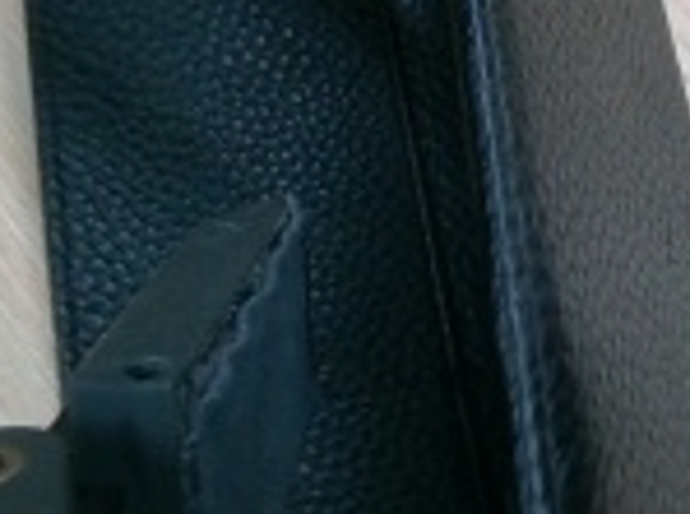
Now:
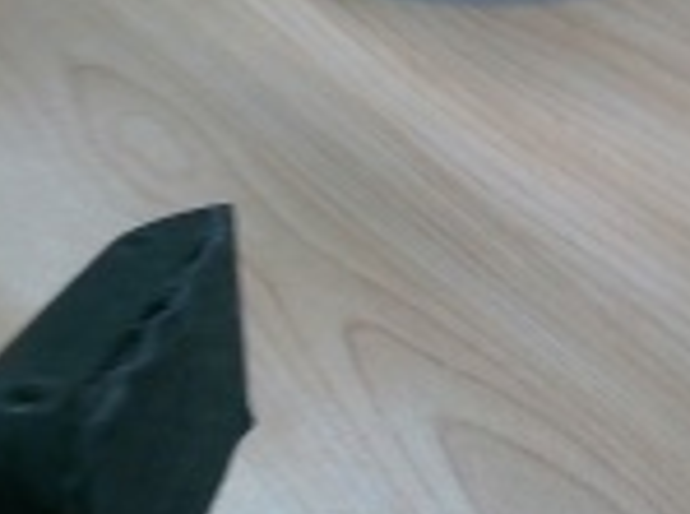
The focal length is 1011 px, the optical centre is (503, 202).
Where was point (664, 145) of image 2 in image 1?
out of view
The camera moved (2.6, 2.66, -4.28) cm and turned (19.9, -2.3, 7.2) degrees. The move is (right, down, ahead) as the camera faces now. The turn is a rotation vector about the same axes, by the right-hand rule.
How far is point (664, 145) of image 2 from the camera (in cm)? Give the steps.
Match in image 1: out of view, so can't triangulate
Depth by eye: about 24.8 cm
